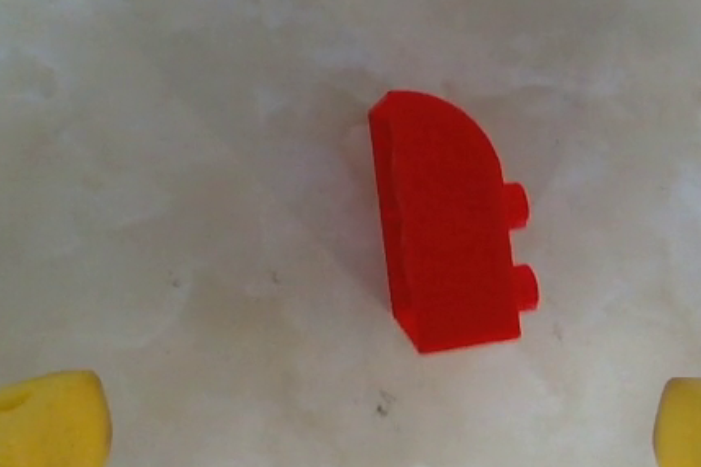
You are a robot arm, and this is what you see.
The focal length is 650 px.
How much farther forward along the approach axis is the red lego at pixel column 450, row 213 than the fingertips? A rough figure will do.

0.03 m in the pointing direction.

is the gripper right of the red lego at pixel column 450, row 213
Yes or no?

No

